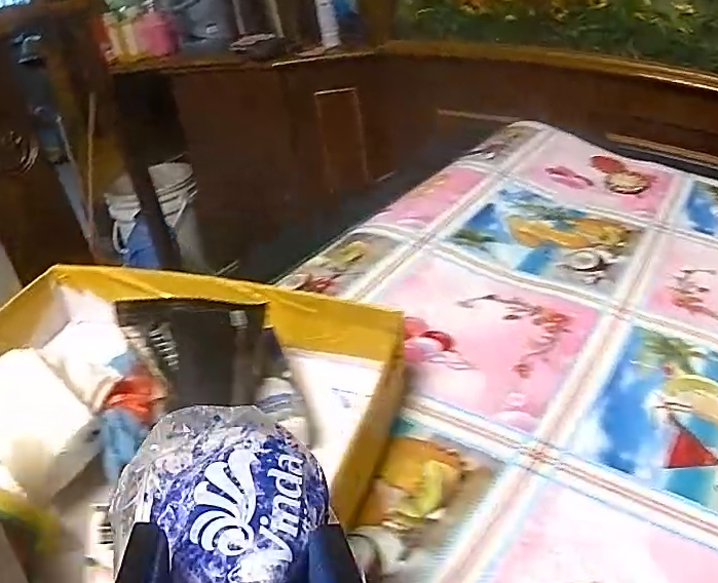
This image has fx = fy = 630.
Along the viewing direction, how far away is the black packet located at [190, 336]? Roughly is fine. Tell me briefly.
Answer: Estimated at 0.3 metres.
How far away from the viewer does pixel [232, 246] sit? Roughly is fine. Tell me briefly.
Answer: Somewhere near 1.9 metres.
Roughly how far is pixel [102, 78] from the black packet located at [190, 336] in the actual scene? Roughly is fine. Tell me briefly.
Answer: Roughly 0.7 metres in a straight line.
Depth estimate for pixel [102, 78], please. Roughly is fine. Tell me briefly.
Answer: 0.9 metres.
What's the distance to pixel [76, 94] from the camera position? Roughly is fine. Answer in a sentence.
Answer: It's roughly 2.0 metres from the lens.
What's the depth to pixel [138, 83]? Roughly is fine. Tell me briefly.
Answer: 2.0 metres from the camera.
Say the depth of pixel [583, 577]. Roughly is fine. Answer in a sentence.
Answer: The camera is 0.2 metres from pixel [583, 577].
